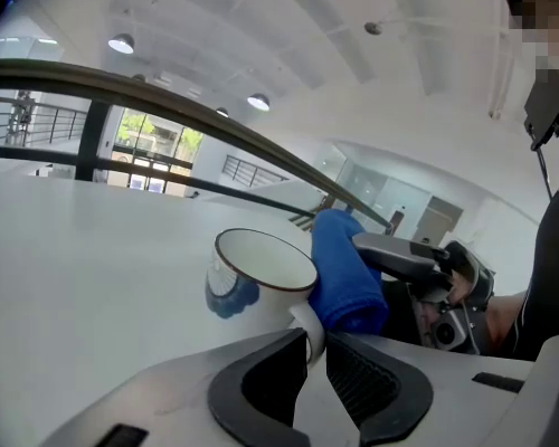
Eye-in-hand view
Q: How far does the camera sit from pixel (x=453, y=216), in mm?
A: Somewhere near 2998 millimetres.
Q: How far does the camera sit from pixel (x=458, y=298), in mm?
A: Somewhere near 94 millimetres.
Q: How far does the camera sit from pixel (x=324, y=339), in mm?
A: Somewhere near 87 millimetres.
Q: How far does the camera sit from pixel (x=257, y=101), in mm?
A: Somewhere near 3668 millimetres.
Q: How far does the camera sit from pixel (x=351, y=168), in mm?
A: Somewhere near 5051 millimetres.
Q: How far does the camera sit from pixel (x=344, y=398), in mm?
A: Somewhere near 60 millimetres.
